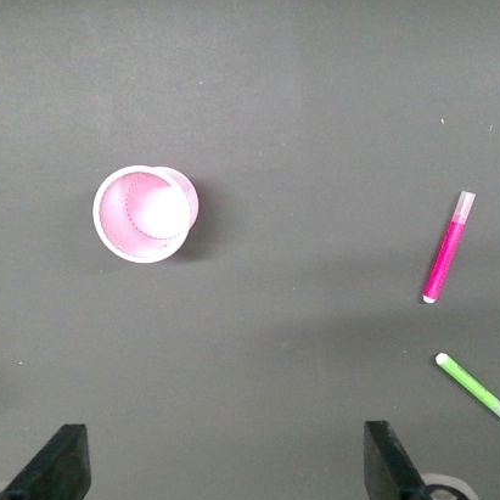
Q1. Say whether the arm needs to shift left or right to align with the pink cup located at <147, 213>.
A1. left

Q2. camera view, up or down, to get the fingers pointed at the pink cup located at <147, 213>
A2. up

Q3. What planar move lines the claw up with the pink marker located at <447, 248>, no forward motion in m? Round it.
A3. 0.23 right; 0.06 up

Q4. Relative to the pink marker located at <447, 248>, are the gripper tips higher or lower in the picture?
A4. lower

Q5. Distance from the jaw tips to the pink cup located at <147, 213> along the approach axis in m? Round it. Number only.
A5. 0.37

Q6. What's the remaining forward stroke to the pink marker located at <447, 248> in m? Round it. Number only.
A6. 0.38

